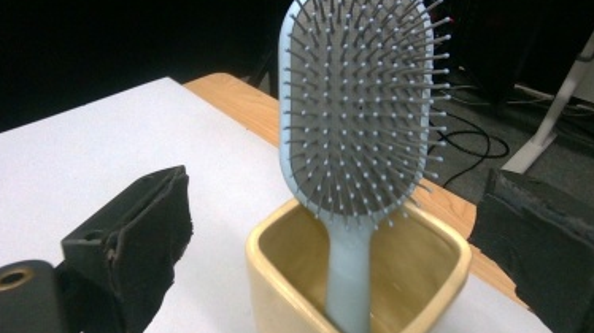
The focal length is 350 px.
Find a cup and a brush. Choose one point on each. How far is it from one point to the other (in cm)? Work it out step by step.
Cup: at (296, 302), depth: about 13.3 cm
Brush: at (359, 105), depth: about 14.3 cm
Offset across the image: about 8.2 cm
Depth offset = 14.3 - 13.3 = 1.0 cm
Total distance = sqrt(offset across the image^2 + depth offset^2) = sqrt(8.2^2 + 1.0^2) = 8.3 cm
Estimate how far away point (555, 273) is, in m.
0.068
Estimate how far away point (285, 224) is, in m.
0.171
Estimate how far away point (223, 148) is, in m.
0.390
